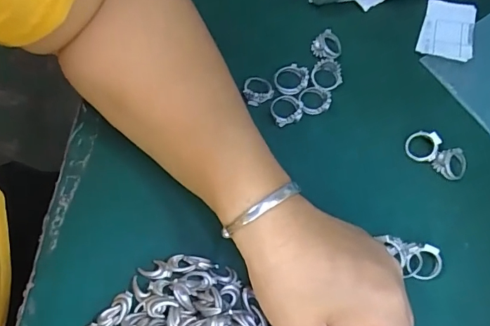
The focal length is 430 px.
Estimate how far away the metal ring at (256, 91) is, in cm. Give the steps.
Edges: (242, 91), (274, 91)
True size ≈ 2.3 cm
Size in pixels = 274 − 242 = 32 px
Depth = focal length × true size / size in pixels = 430 × 2.3 / 32 = 30.9 cm
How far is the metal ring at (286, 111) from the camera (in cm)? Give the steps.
Edges: (270, 111), (302, 111)
True size ≈ 2.3 cm
Size in pixels = 302 − 270 = 32 px
Depth = focal length × true size / size in pixels = 430 × 2.3 / 32 = 30.9 cm
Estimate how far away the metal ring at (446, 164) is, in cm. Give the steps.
Edges: (430, 164), (467, 164)
True size ≈ 2.5 cm
Size in pixels = 467 − 430 = 37 px
Depth = focal length × true size / size in pixels = 430 × 2.5 / 37 = 29.1 cm
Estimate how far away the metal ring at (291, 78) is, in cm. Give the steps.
Edges: (273, 78), (309, 78)
True size ≈ 2.6 cm
Size in pixels = 309 − 273 = 36 px
Depth = focal length × true size / size in pixels = 430 × 2.6 / 36 = 31.1 cm
